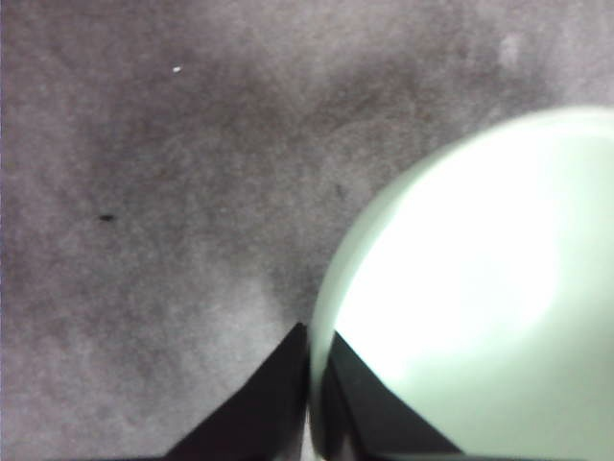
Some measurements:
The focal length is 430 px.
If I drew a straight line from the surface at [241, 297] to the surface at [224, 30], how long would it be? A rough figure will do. 3 inches
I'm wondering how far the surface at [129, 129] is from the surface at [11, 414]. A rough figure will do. 4 inches
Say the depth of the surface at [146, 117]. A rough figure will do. 5 inches
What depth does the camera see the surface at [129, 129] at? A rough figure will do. 5 inches
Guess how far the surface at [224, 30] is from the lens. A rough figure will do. 5 inches
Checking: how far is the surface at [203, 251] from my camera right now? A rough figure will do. 5 inches
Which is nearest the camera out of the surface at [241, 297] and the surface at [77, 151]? the surface at [77, 151]
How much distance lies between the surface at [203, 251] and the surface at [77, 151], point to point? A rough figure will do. 2 inches
